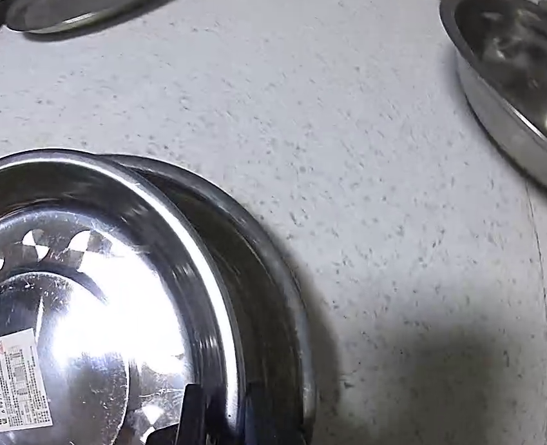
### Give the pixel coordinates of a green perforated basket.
No green perforated basket visible.

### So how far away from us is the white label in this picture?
12.6 centimeters.

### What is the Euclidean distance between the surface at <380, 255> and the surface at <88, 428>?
13.9 centimeters.

